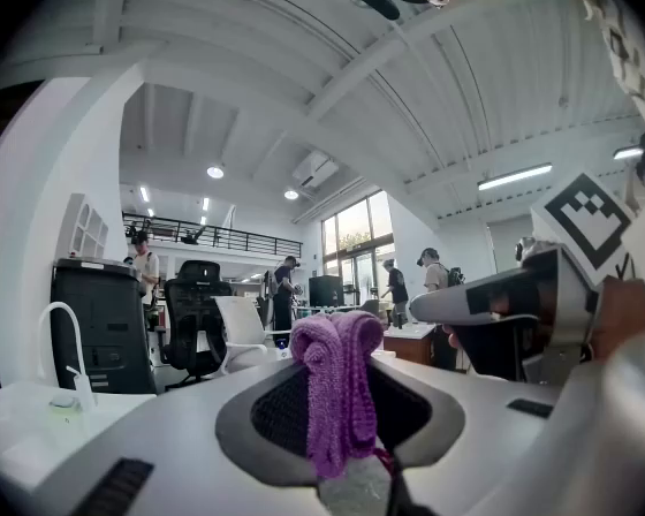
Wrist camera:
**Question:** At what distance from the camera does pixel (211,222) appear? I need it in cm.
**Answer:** 578.6 centimetres or so.

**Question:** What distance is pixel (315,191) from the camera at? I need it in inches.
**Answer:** It's about 268.2 inches away.

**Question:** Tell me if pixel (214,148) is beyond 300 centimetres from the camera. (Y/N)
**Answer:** Y

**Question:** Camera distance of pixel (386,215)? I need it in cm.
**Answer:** The camera is 521.1 centimetres from pixel (386,215).

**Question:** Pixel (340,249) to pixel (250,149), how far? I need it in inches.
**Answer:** approx 180.2 inches

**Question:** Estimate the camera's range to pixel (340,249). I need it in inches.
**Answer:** Close to 255.3 inches.

